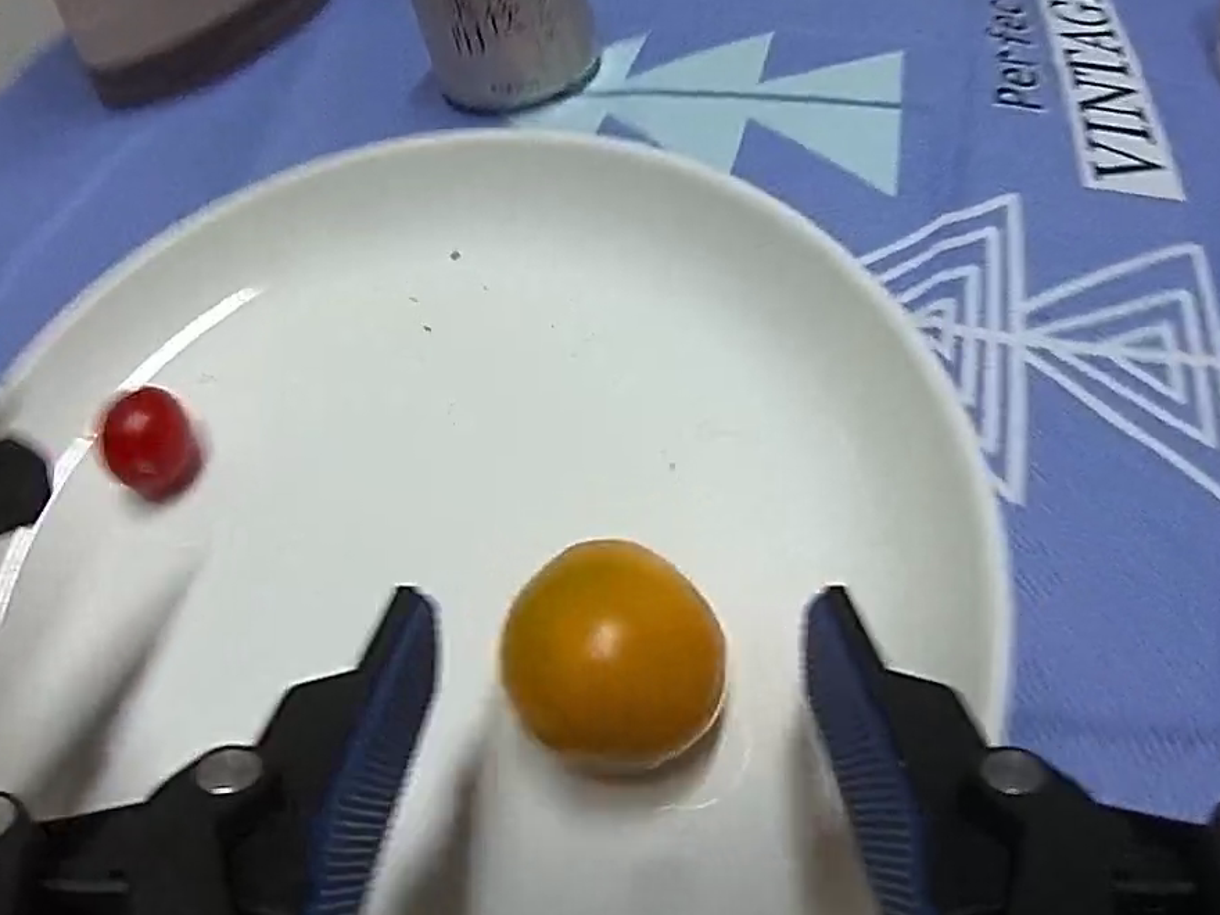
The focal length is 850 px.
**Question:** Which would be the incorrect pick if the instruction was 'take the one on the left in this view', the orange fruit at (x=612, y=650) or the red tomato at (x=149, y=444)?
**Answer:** the orange fruit

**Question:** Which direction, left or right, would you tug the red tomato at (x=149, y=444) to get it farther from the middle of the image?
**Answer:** left

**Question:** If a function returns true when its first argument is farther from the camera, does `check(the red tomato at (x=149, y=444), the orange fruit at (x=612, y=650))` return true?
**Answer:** yes

